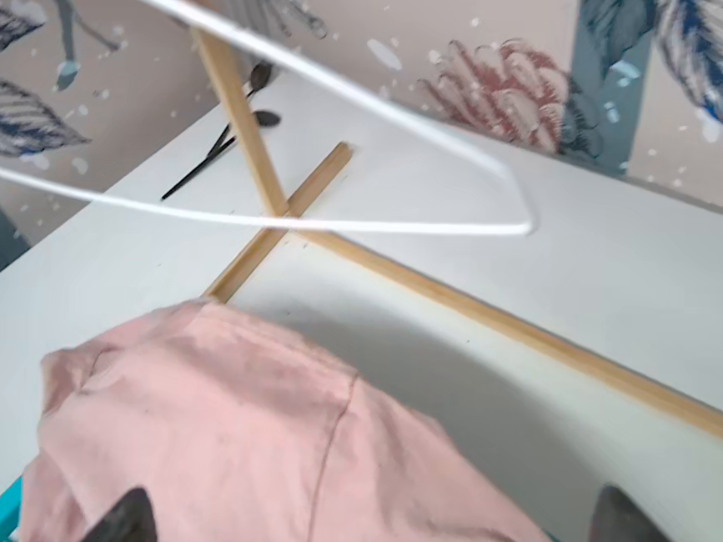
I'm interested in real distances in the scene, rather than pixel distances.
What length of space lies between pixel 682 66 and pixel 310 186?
1.416ft

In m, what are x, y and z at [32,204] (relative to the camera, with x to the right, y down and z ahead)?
(-0.461, -0.090, 0.784)

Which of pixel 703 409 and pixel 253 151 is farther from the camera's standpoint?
pixel 253 151

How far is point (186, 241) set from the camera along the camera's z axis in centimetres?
70.0

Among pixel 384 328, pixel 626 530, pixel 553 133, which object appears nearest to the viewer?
pixel 626 530

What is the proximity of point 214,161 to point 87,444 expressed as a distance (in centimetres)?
49.0

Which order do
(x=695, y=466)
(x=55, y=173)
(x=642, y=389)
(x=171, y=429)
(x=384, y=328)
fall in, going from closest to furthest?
(x=171, y=429) → (x=695, y=466) → (x=642, y=389) → (x=384, y=328) → (x=55, y=173)

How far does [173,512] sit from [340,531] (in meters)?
0.097

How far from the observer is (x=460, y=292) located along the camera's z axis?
58.1 cm

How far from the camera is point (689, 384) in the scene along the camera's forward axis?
0.489 metres

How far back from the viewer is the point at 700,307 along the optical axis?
20.78 inches

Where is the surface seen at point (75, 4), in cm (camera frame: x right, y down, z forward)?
(-38.4, -33.4, 71.7)

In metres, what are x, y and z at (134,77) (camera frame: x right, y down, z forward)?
(-0.343, -0.275, 0.822)

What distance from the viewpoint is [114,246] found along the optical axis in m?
0.716

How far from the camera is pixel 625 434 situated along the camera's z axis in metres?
0.474

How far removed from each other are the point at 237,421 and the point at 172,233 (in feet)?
1.406

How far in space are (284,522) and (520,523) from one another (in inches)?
5.02

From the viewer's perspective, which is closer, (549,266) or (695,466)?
(695,466)

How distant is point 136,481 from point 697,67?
0.605 metres

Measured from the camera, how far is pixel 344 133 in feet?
2.556

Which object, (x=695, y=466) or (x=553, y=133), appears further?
(x=553, y=133)

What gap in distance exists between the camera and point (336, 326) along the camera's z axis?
58.6 centimetres

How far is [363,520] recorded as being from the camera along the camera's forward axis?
31.6 centimetres
